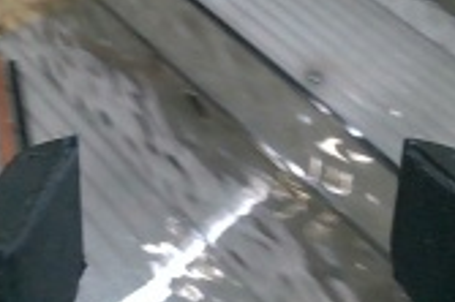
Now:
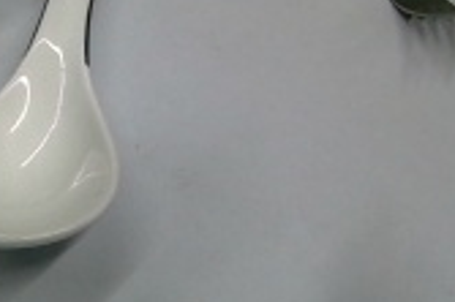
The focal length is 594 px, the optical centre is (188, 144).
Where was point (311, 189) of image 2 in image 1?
out of view
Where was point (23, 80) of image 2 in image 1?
out of view
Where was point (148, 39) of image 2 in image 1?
out of view
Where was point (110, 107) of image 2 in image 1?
out of view
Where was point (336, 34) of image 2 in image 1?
out of view
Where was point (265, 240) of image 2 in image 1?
out of view
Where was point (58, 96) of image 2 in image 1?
out of view
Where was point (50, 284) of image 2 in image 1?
out of view
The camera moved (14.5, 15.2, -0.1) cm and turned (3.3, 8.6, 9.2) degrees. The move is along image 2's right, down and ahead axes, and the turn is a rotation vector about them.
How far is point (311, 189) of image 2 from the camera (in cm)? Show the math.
Same point in image 1: out of view, so can't triangulate
Estimated depth ~ 16.5 cm
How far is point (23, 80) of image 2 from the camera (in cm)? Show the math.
Same point in image 1: out of view, so can't triangulate
Estimated depth ~ 16.3 cm
